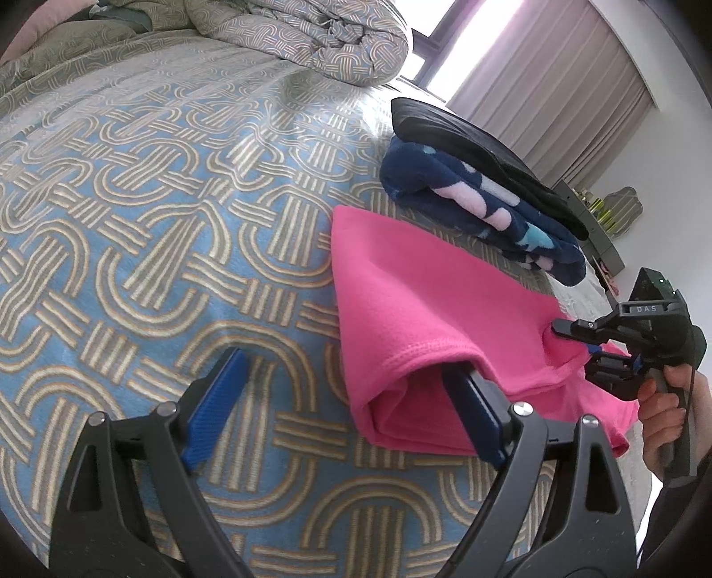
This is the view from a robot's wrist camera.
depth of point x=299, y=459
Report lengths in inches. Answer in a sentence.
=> The estimated depth of point x=299, y=459 from the camera is 3.4 in.
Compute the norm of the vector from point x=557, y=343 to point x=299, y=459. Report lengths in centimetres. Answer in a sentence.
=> Taking depth into account, point x=557, y=343 and point x=299, y=459 are 23.9 cm apart.
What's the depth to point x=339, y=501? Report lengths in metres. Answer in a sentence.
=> The depth of point x=339, y=501 is 0.080 m.
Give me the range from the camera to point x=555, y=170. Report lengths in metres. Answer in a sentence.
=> The z-distance from the camera to point x=555, y=170 is 1.734 m.
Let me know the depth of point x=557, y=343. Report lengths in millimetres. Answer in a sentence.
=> The distance between the lens and point x=557, y=343 is 191 mm.
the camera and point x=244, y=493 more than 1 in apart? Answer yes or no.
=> Yes
